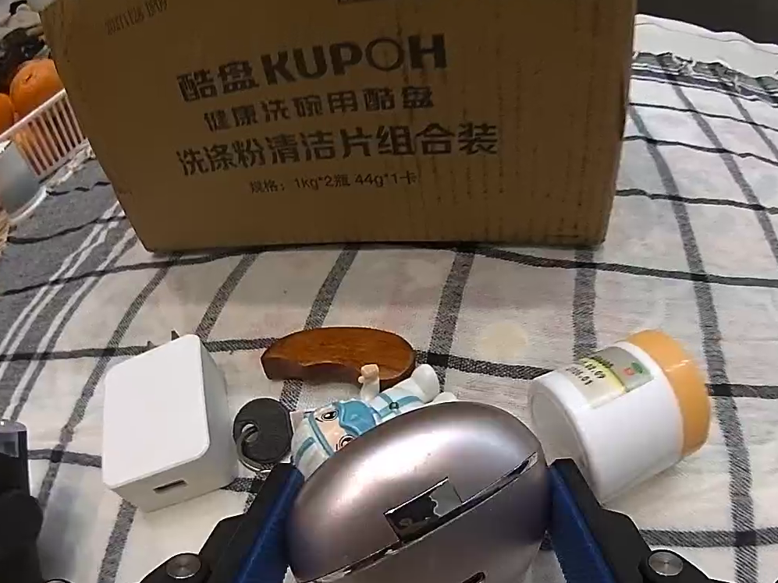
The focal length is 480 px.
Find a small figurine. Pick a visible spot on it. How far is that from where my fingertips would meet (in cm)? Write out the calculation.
Where the fingertips would meet: pixel (425, 479), depth: about 12.9 cm
Small figurine: pixel (338, 423), depth: about 13.1 cm
Forward = object depth - fingertip depth = 13.1 - 12.9 = 0.2 cm
Right of the fingertips: about -2.4 cm
Down from the fingertips: about -1.5 cm
Total distance = sqrt(forward^2 + right^2 + down^2) = sqrt(0.2^2 + (-2.4)^2 + (-1.5)^2) = 2.8 cm
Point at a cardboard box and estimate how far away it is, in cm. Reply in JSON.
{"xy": [390, 58], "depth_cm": 13.7}
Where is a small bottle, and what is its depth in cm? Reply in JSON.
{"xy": [629, 409], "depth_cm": 10.9}
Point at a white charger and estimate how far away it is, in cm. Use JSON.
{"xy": [169, 451], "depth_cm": 13.3}
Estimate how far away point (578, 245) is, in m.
0.200
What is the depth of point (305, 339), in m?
0.171
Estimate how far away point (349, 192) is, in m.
0.186
